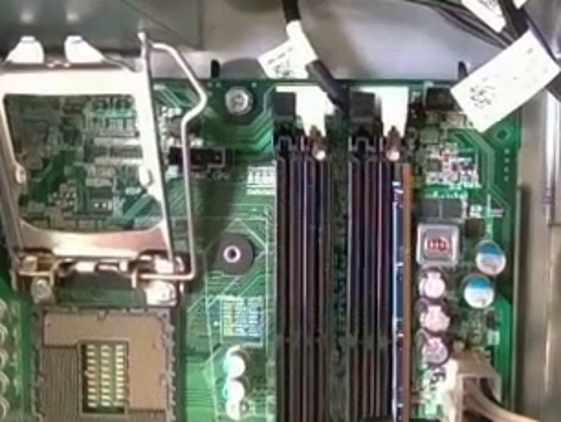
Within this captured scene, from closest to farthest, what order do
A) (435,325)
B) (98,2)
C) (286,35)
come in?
(98,2) → (435,325) → (286,35)

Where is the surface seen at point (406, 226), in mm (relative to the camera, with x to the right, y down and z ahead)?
(34, 4, 195)

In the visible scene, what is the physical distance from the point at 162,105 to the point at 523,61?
101 millimetres

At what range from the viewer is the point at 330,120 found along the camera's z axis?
7.69 inches

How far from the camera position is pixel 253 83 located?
206mm

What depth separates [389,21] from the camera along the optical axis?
209mm

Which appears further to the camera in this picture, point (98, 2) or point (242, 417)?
point (242, 417)

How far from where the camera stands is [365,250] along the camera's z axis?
0.656 ft

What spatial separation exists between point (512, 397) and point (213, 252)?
9.7 centimetres

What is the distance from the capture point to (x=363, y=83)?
0.199 m

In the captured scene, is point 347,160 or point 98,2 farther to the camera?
point 347,160

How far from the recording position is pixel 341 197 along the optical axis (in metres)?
0.202

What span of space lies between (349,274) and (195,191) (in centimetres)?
5.0

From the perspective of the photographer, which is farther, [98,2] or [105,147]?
[105,147]

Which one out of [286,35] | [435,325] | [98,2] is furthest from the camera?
[286,35]

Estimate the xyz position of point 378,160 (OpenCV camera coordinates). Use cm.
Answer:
(2.7, -1.4, 19.7)

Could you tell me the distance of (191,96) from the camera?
209 millimetres

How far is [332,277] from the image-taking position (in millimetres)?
203

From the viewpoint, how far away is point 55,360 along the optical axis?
21.7 centimetres

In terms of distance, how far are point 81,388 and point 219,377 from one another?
0.132 feet

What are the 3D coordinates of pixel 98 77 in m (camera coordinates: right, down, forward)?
(-0.046, -0.033, 0.188)

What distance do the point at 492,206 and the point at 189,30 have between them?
9.8cm

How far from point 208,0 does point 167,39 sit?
2.7 centimetres
